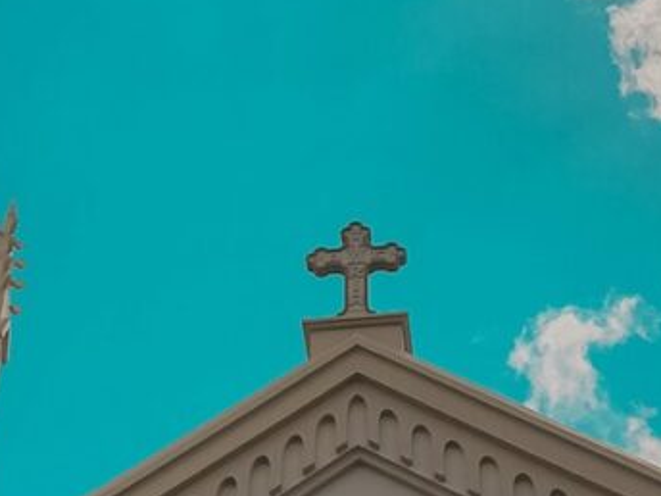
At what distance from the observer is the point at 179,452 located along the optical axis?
40.2 feet

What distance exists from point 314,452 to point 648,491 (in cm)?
223

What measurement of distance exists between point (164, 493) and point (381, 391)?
1671mm

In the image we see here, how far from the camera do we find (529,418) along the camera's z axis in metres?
12.2

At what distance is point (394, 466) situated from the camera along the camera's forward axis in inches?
479

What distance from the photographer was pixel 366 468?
1231 cm

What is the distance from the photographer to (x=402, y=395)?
12.5 metres

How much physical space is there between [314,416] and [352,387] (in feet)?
1.19

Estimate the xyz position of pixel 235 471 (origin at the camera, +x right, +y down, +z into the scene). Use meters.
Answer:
(-0.63, 1.48, 12.22)

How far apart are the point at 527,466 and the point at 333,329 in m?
2.02

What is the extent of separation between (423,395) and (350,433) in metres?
0.56

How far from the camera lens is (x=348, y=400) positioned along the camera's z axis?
41.5 feet

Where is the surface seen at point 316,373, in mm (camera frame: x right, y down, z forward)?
(-99, 868, 12697)

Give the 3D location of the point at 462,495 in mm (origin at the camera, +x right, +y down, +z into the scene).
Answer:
(851, 1596, 11904)

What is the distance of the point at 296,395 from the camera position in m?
12.6

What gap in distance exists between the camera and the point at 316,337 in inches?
524

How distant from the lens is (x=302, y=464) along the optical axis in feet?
40.3
